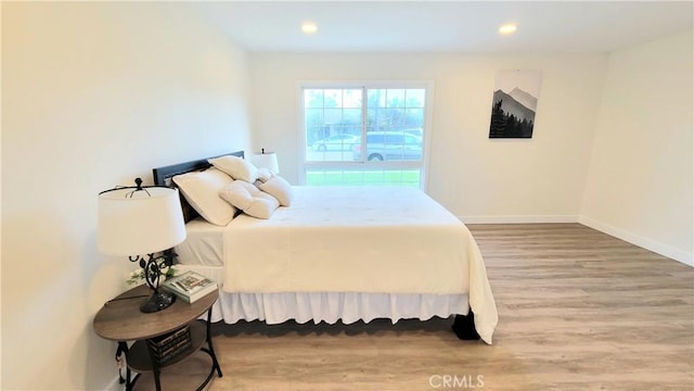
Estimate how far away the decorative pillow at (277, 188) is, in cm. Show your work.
Edges: (258, 181), (289, 205)
Actual size ≈ 32.5 cm
Size in pixels = √((289 - 258)² + (205 - 181)²) = 39 px
Focal length ≈ 290 px
Distance from the camera = focal length · actual size / size in pixels = 290 · 32.5 / 39 = 241.7 cm
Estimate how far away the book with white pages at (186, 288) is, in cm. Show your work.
Edges: (161, 286), (217, 287)
Actual size ≈ 28.8 cm
Size in pixels = √((217 - 161)² + (287 - 286)²) = 56 px
Distance from the camera = focal length · actual size / size in pixels = 290 · 28.8 / 56 = 149.1 cm
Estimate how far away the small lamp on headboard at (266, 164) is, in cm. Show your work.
Edges: (250, 160), (278, 161)
Actual size ≈ 32.4 cm
Size in pixels = √((278 - 250)² + (161 - 160)²) = 28 px
Distance from the camera = focal length · actual size / size in pixels = 290 · 32.4 / 28 = 335.6 cm
